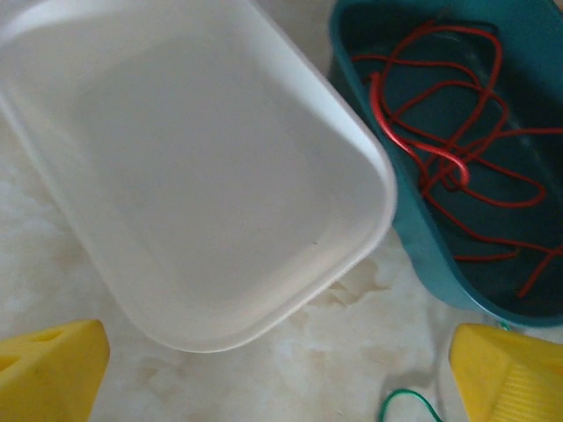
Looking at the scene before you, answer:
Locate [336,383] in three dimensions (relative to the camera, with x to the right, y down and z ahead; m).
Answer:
(0.039, 0.109, 0.221)

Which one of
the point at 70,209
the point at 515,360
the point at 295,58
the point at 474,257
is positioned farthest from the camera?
the point at 474,257

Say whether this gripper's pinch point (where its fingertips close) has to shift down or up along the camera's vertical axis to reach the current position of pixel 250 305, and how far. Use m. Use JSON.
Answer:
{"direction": "down", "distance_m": 0.026}

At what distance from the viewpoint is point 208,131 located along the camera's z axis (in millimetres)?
263

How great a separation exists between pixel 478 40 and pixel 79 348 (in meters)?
0.347

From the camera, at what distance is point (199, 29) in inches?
11.54

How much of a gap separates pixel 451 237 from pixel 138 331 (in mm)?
226

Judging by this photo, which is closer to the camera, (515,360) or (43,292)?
(515,360)

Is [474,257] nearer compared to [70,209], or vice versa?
[70,209]

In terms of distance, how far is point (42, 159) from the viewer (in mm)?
183

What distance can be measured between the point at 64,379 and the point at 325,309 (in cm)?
17.8

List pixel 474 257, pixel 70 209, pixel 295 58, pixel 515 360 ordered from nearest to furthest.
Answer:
pixel 515 360 → pixel 70 209 → pixel 295 58 → pixel 474 257

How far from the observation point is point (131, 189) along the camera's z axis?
247 mm

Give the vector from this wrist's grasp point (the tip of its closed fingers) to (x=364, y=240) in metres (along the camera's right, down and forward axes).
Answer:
(0.047, -0.020, 0.094)

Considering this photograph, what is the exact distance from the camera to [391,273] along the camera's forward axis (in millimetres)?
243

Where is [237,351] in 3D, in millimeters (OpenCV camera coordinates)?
(-25, 88, 222)

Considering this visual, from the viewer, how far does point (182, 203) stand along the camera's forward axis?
0.247 meters

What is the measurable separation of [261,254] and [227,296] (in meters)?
0.036

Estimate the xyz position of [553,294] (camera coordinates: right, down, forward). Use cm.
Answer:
(17.3, 5.0, 21.3)

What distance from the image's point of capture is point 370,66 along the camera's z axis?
0.288 meters

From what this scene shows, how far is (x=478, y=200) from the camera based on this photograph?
26.1 cm

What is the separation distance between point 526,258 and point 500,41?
17.3 centimetres

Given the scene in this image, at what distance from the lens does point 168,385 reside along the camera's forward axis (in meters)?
0.214

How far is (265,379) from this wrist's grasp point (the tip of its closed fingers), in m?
0.144

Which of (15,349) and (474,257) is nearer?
(15,349)

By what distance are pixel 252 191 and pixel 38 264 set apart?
0.153 metres

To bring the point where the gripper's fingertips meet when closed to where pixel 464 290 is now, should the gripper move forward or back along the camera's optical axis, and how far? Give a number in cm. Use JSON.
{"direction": "forward", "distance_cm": 8.2}
